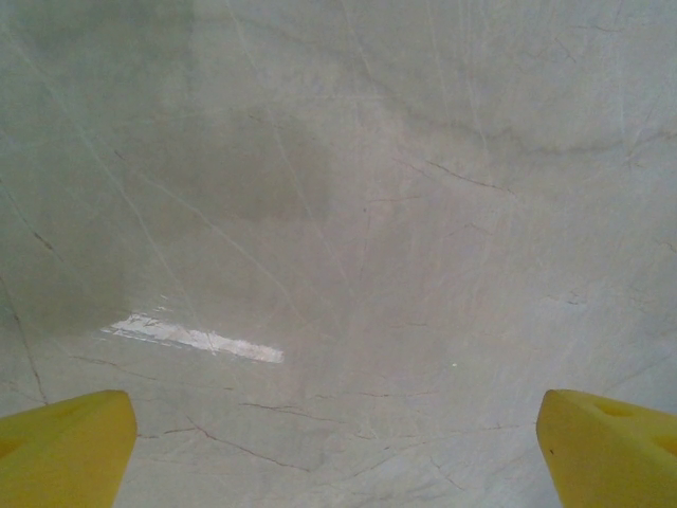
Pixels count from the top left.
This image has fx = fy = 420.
> The spot at pixel x=607, y=31: more than 70 millimeters from the lens or not?
Yep
> What is the range offset of the spot at pixel x=401, y=91 behind the spot at pixel x=167, y=70? Roughly is fine.
24 millimeters
> Say the depth of the spot at pixel x=95, y=43. Roughly is fine.
78 millimeters
> depth of the spot at pixel x=319, y=91
Roughly is fine.
100 millimeters
> In this picture, how far from the camera is the spot at pixel x=223, y=160? Roughly is fine.
98 millimeters
> How far away from the viewer does the spot at pixel x=212, y=86 sit? Roughly is fine.
90 millimeters
> I need the actual distance from the spot at pixel x=319, y=91 to the spot at pixel x=95, y=43, not the on-screen one. Roughly is fine.
47 millimeters
> Let me check the distance from the spot at pixel x=167, y=70 to the spot at pixel x=607, y=31. Roughly is fine.
132 millimeters
